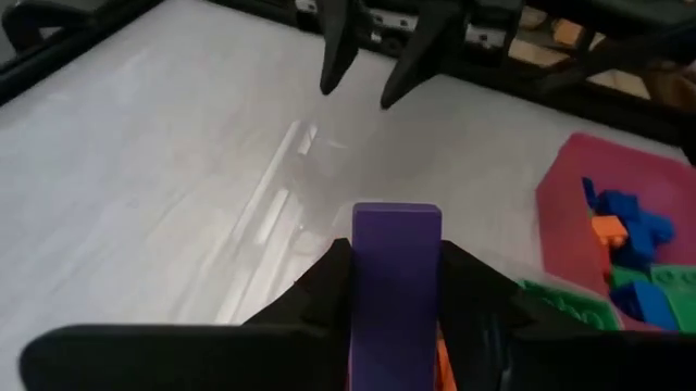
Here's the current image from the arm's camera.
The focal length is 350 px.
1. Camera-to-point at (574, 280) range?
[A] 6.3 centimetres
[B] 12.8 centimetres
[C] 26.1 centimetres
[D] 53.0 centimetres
C
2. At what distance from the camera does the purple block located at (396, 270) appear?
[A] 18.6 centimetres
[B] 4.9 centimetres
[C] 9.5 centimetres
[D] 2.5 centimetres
C
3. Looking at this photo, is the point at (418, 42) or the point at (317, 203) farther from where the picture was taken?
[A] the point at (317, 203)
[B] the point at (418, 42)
A
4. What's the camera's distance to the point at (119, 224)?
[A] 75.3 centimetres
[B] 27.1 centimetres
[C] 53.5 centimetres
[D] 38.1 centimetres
B
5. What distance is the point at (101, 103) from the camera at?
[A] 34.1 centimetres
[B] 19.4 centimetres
A
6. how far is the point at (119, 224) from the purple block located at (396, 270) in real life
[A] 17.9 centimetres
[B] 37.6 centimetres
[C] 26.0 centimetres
C
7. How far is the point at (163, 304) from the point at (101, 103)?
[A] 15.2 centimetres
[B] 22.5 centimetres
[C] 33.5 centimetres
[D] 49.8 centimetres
B
